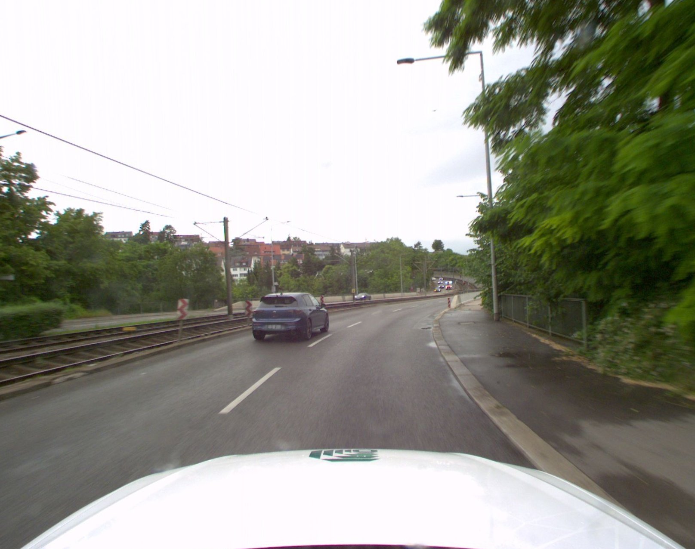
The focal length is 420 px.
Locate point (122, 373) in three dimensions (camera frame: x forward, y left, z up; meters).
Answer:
(7.64, 4.23, -1.83)

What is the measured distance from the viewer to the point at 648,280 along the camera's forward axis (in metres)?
7.71

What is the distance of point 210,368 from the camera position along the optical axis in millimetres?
8045

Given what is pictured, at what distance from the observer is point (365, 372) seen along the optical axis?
756 cm

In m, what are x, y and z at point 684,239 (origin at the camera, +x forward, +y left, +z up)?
(4.57, -3.60, 0.37)

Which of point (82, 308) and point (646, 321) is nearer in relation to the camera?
point (646, 321)

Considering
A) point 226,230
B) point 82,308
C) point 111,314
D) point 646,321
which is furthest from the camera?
point 111,314

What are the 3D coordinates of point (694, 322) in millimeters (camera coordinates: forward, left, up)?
(5451, -4448, -625)

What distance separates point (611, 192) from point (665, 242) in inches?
52.2

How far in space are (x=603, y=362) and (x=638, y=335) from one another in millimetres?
650

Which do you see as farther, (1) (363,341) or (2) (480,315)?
(2) (480,315)

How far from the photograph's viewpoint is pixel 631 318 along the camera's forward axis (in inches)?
275

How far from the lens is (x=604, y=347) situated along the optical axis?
274 inches

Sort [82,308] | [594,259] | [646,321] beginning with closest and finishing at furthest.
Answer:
[646,321]
[594,259]
[82,308]

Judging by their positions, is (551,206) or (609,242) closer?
(551,206)

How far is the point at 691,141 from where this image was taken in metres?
4.28

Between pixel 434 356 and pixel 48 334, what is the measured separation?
15.9 metres

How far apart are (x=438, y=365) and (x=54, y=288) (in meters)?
34.8

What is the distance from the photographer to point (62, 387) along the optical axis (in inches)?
253

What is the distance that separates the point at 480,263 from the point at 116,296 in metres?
31.7

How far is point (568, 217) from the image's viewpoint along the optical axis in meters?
5.99

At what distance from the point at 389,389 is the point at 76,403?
4.44m

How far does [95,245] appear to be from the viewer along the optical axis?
35462 mm
